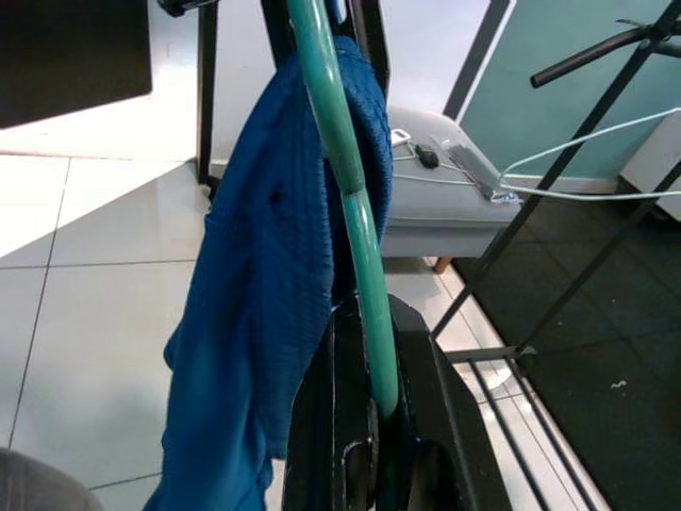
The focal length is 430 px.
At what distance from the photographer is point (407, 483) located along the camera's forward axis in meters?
0.065

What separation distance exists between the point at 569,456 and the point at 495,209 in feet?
1.876

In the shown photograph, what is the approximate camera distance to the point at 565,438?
983mm

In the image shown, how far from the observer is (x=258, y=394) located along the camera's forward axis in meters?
0.166

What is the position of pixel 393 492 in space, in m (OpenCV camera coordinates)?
(0.008, 0.038, 0.068)

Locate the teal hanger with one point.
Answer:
(347, 181)

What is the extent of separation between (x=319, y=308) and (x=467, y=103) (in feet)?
4.240

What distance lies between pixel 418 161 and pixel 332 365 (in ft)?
3.351

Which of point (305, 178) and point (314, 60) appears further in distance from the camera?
point (305, 178)

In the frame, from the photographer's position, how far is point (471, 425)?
0.067m

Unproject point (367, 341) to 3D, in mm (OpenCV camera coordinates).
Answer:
(4, 14, 70)

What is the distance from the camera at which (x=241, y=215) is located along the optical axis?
0.417 ft

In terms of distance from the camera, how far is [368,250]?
7.2 centimetres

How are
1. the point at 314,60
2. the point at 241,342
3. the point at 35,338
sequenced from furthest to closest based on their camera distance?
the point at 35,338 → the point at 241,342 → the point at 314,60

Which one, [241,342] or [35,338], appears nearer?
[241,342]

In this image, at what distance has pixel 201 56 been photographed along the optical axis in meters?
1.002

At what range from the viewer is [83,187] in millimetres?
1024
